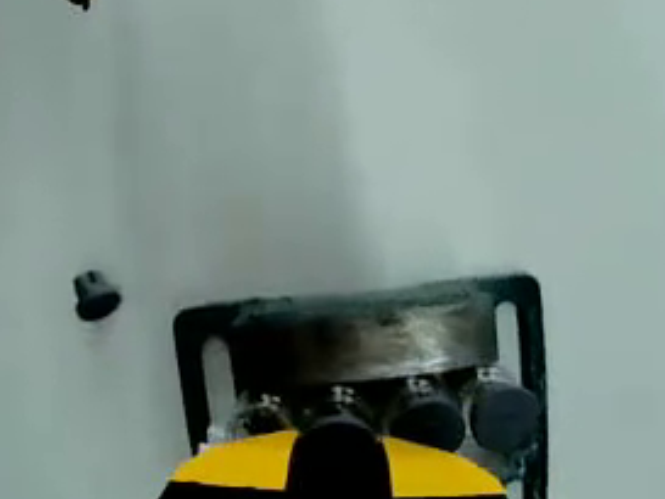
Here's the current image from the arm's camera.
Is distance camera to point (247,103) smaller than 100 mm?

No.

Estimate the distance between the camera and the dark round rubber stopper at (339,444). I need it in mm. A rough figure will do.

116 mm.

Compute the depth of point (213,407) in camera coordinates. I need it in mm. A rough figure will do.

188 mm.

Which is nearer to us in this shot, point (490,415) or point (20,74)?

Point (490,415).

How far is point (30,169) from me, looking through this camera, in mm? A rough figure will do.

192 mm.

Give me the depth of point (283,113). I need it in mm. A rough figure will do.

191 mm.

Camera-to-point (149,191) range, in mm? A rough figure will do.

191 mm.

